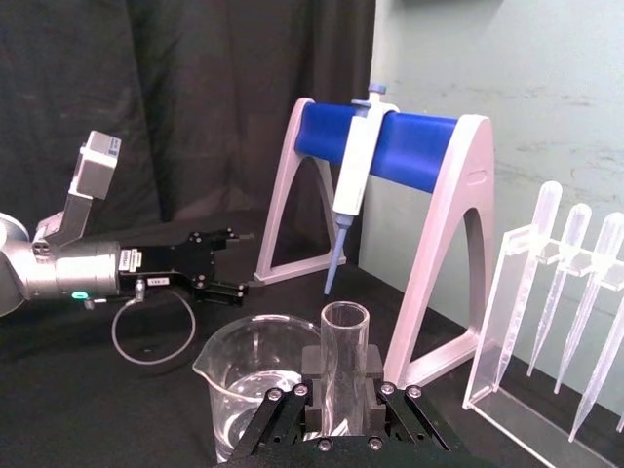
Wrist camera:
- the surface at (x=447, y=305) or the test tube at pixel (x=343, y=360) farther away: surface at (x=447, y=305)
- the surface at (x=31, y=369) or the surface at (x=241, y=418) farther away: surface at (x=31, y=369)
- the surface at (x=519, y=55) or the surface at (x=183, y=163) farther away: surface at (x=183, y=163)
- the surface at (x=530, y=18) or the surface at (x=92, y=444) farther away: surface at (x=530, y=18)
